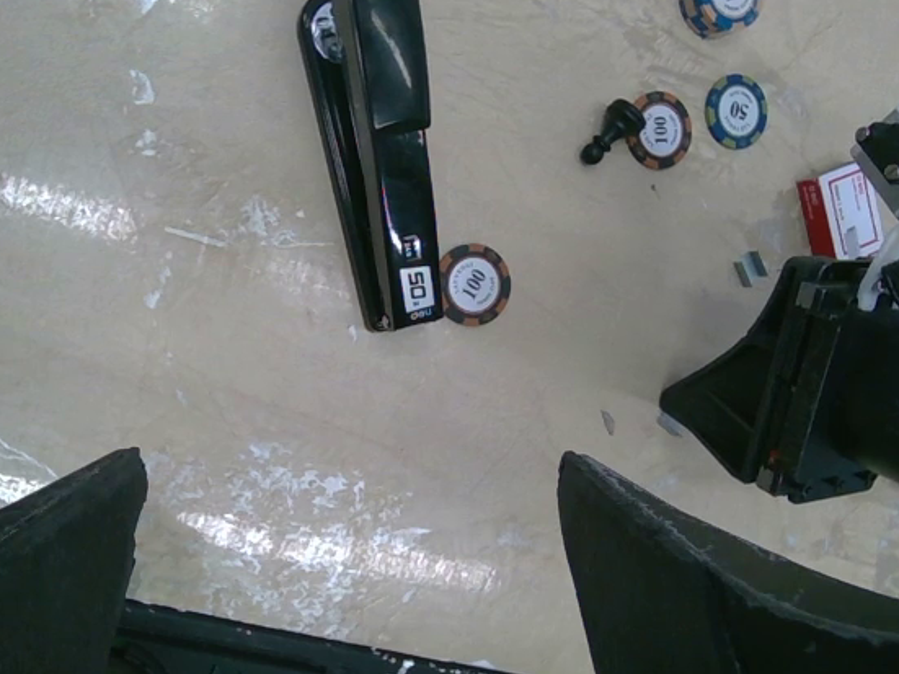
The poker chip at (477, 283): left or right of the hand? right
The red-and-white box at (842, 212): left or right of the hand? right
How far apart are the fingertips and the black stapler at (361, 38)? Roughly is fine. 172 millimeters
